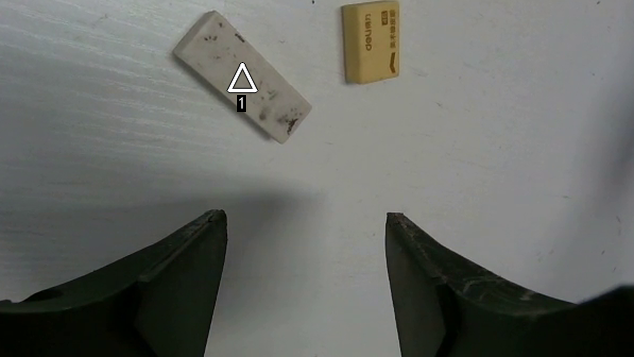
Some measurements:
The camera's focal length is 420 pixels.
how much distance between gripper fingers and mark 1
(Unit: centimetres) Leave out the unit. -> 5.7
